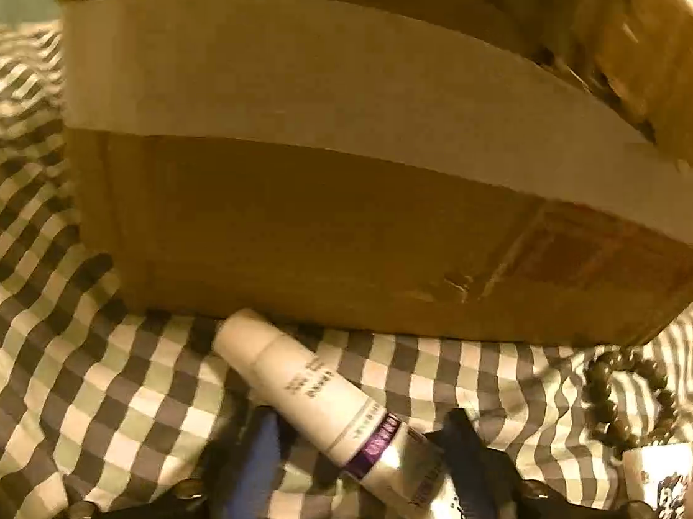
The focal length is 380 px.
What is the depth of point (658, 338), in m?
0.195
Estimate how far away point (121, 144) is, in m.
0.063
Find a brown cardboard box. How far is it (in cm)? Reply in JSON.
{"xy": [314, 122], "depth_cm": 6.5}
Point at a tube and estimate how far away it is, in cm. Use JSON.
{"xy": [369, 442], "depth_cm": 10.8}
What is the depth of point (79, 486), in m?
0.081
